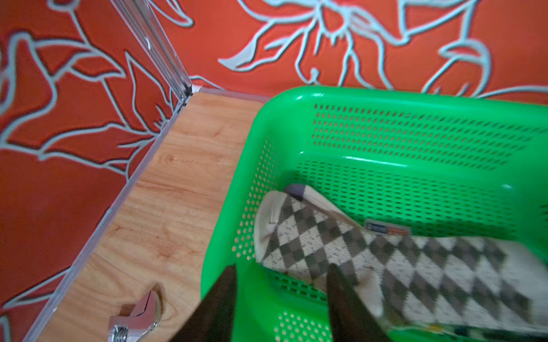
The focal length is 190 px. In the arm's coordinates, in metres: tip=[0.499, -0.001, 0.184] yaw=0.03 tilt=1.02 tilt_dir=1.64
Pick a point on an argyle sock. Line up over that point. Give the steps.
Argyle sock: at (386, 254)
Spot straight below the gripper: (287, 284)
Offset right in the picture ~ 0.107 m
Offset up in the picture ~ 0.024 m
Picture right, in the arm's axes = (cos(yaw), sin(yaw)) = (cos(0.03), sin(0.03)) = (1.000, 0.030)
Picture up, in the arm's axes = (-sin(yaw), cos(yaw)) = (-0.030, 1.000)
Move = offset right * picture right + offset up * picture up = 0.107 * (1.000, 0.030) + 0.024 * (-0.030, 1.000) = (0.106, 0.027) m
New position = tip + move = (0.499, -0.001) + (0.106, 0.027) = (0.605, 0.026) m
Length of the move = sqrt(0.106**2 + 0.027**2) = 0.109 m
Lined up before the move (within 0.02 m)? 0.109 >= 0.02, so no
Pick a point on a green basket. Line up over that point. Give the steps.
Green basket: at (386, 124)
Spot straight below the gripper: (287, 284)
Offset right in the picture ~ 0.132 m
Offset up in the picture ~ 0.160 m
Picture right, in the arm's axes = (cos(yaw), sin(yaw)) = (cos(0.03), sin(0.03)) = (1.000, 0.030)
Picture up, in the arm's axes = (-sin(yaw), cos(yaw)) = (-0.030, 1.000)
Move = offset right * picture right + offset up * picture up = 0.132 * (1.000, 0.030) + 0.160 * (-0.030, 1.000) = (0.127, 0.164) m
New position = tip + move = (0.499, -0.001) + (0.127, 0.164) = (0.626, 0.163) m
Length of the move = sqrt(0.127**2 + 0.164**2) = 0.207 m
Lined up before the move (within 0.02 m)? 0.207 >= 0.02, so no
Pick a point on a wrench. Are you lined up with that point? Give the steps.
Wrench: at (139, 314)
Spot straight below the gripper: (287, 284)
Offset right in the picture ~ -0.173 m
Offset up in the picture ~ -0.027 m
Picture right, in the arm's axes = (cos(yaw), sin(yaw)) = (cos(0.03), sin(0.03)) = (1.000, 0.030)
Picture up, in the arm's axes = (-sin(yaw), cos(yaw)) = (-0.030, 1.000)
Move = offset right * picture right + offset up * picture up = -0.173 * (1.000, 0.030) + (-0.027) * (-0.030, 1.000) = (-0.172, -0.032) m
New position = tip + move = (0.499, -0.001) + (-0.172, -0.032) = (0.327, -0.033) m
Length of the move = sqrt((-0.172)**2 + (-0.032)**2) = 0.175 m
Lined up (within 0.02 m)? 0.175 >= 0.02, so no
